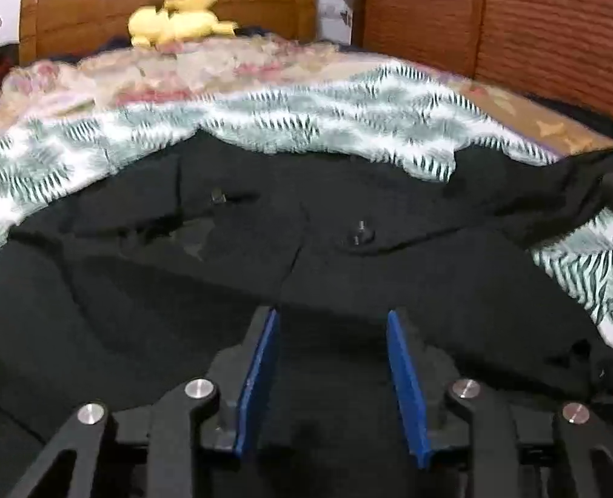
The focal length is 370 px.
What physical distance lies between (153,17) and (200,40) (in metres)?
0.244

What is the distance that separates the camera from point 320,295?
9.93 inches

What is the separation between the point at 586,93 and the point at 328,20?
1.530 meters

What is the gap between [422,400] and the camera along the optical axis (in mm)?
77

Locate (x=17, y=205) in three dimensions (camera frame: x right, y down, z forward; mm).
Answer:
(-355, -46, 353)

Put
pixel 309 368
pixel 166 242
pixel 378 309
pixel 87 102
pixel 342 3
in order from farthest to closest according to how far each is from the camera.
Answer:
1. pixel 342 3
2. pixel 87 102
3. pixel 166 242
4. pixel 378 309
5. pixel 309 368

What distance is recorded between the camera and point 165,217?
1.035 feet

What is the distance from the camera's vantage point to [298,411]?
0.153 metres

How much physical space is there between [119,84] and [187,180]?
0.841 m

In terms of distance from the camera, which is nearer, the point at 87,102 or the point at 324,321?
the point at 324,321

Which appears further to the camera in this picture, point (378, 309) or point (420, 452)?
point (378, 309)

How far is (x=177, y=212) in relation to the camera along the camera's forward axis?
0.324 metres

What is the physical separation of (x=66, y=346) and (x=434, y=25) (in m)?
1.287

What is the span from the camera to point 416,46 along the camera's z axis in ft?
3.743

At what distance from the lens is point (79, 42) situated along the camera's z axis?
121.9 cm

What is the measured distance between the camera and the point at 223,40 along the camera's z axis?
1.271 metres

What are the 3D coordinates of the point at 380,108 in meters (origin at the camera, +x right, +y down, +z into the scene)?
(0.134, -0.258, 0.643)

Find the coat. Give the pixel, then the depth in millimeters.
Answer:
(217,303), 209 millimeters
